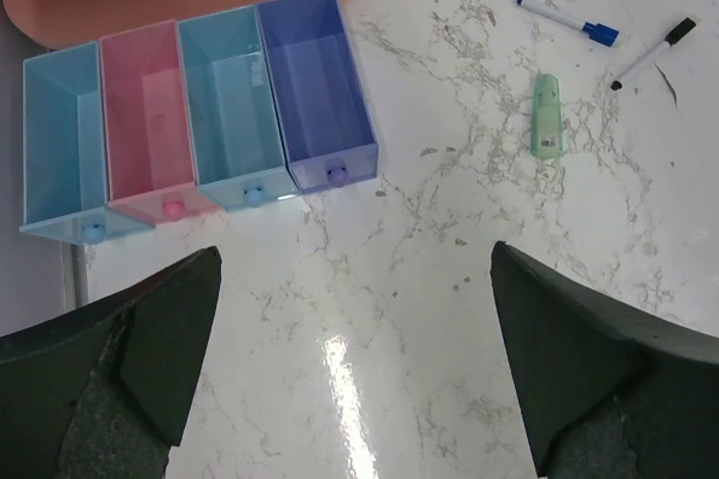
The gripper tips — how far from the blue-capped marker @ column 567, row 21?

43.8 cm

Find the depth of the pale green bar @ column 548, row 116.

44.1 cm

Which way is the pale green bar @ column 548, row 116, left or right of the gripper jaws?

Right

